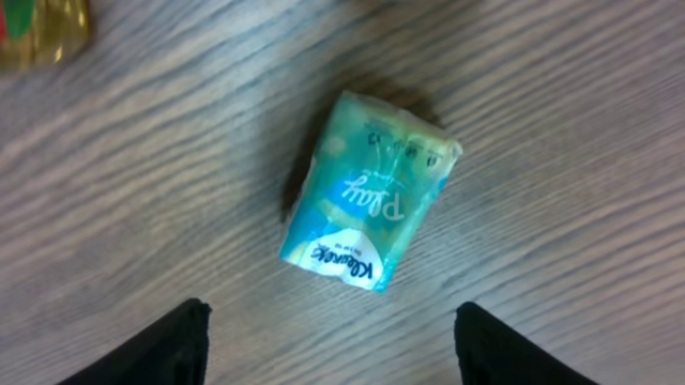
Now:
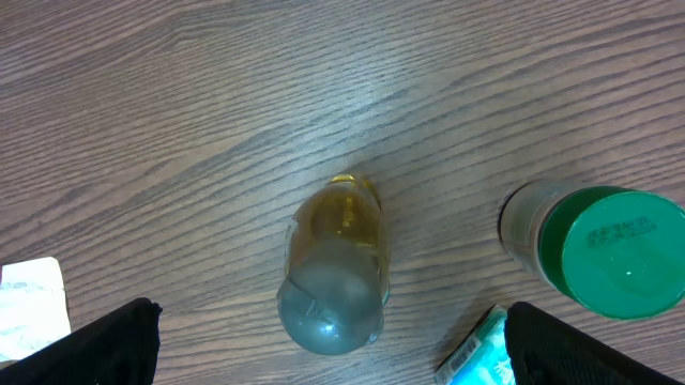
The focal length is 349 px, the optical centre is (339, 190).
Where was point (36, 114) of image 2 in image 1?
out of view
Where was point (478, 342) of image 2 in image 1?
[315, 160]
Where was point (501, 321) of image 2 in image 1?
[342, 111]
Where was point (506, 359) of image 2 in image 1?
[363, 175]
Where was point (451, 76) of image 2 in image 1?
out of view
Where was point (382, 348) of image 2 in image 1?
[193, 212]
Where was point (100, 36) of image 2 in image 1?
out of view
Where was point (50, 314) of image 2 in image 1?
out of view
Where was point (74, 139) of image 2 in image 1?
out of view
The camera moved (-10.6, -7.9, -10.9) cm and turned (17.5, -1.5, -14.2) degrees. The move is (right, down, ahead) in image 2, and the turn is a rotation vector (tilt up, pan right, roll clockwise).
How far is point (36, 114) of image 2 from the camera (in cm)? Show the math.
In image 1: out of view, so can't triangulate
Depth by eye ≈ 27.1 cm
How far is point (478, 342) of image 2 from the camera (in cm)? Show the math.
In image 1: (315, 160)
Lens distortion: small
Corrected for the turn = (315, 160) rotated by (-17.5, 1.5, 14.2) degrees = (319, 263)
Shift in x = 319 - 478 = -159 px
Pixels from centre = 319 - 339 = -20 px
Depth = (focal length × move right - pixels from centre × move ahead) / shift = (349 × (-10.6) - (-20) × (-10.9)) / (-159) = (-3699.4 - 218) / (-159) = -3917.4 / (-159) = 24.6 cm
